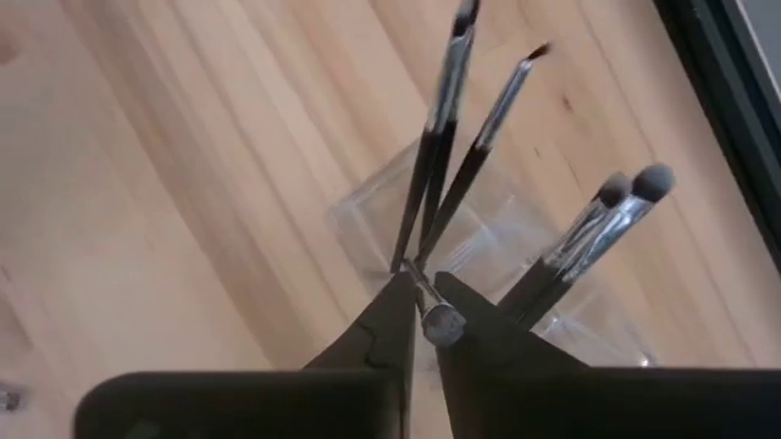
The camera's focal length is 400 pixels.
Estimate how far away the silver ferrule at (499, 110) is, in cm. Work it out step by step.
Actual size ≈ 5.3 cm
Opposite edges: (480, 148), (526, 59)
Apparent size = √((526 - 480)² + (148 - 59)²) = 100 px
Distance = focal length · actual size / apparent size = 400 · 5.3 / 100 = 21.2 cm
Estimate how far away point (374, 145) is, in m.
0.212
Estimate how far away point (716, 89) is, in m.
0.203
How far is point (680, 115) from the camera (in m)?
0.213
